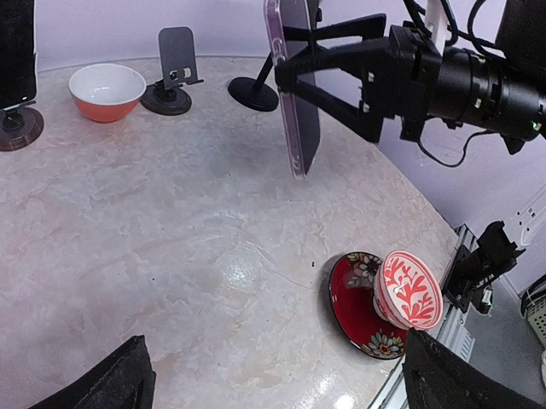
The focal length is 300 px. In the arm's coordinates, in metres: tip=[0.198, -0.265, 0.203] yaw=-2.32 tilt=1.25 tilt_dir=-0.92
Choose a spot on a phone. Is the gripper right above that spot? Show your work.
Phone: pixel (283, 13)
Going straight down, the gripper lands at: (184, 399)
Offset right in the picture: about -0.020 m, after correcting for the viewing angle (in raw pixels, the point is right of the landing spot)
Offset up in the picture: about 0.181 m
Picture right, in the arm's axes = (cos(yaw), sin(yaw)) = (cos(-2.32), sin(-2.32)) = (-0.681, -0.732)
Picture up, in the arm's axes = (-sin(yaw), cos(yaw)) = (0.732, -0.681)
Move = offset right * picture right + offset up * picture up = -0.020 * (-0.681, -0.732) + 0.181 * (0.732, -0.681) = (0.146, -0.109) m
Goal = tip + move = (0.198, -0.265) + (0.146, -0.109) = (0.344, -0.374) m
Length of the move = sqrt(0.146^2 + (-0.109)^2) = 0.182 m
Lined up (within 0.02 m)? 0.182 >= 0.02, so no
